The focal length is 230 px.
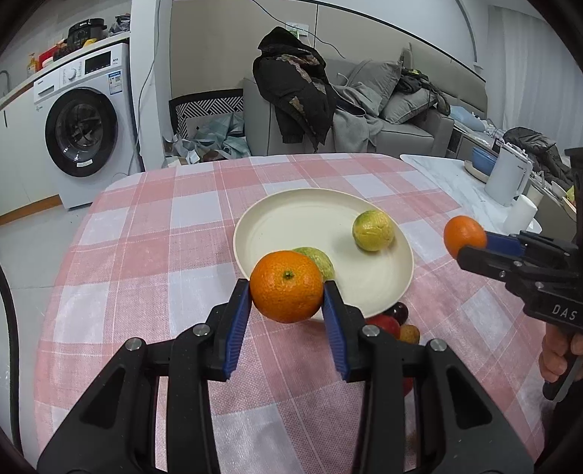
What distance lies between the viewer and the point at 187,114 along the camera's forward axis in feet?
4.267

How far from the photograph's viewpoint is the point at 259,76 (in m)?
0.818

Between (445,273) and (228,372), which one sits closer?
(228,372)

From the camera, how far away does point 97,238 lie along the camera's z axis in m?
0.236

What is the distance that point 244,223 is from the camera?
0.252m

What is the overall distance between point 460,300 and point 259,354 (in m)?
0.233

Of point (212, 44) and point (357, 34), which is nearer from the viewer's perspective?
point (212, 44)

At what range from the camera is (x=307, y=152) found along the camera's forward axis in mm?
978

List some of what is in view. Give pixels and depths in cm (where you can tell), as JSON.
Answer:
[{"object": "pink checked cloth", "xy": [142, 253], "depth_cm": 23.1}, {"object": "cream plate", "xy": [292, 216], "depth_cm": 29.2}, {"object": "dark jacket", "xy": [292, 84], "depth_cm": 76.4}, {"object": "washing machine", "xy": [81, 128]}, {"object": "kettle", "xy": [508, 176]}, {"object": "white side table", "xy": [462, 178], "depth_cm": 73.8}]

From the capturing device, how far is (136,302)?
0.605ft

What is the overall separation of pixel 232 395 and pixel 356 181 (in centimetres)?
37.2

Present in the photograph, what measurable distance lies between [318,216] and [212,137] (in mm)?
1293

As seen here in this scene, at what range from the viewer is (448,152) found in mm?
1364

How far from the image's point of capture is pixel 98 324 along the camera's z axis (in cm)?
15.5

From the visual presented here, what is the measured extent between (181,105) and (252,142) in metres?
0.591

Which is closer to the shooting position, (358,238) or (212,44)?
(358,238)

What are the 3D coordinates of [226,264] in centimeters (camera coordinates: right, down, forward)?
(-6.8, 3.0, 23.6)

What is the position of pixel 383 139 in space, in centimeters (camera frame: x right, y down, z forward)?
(50.3, -52.0, 110.5)
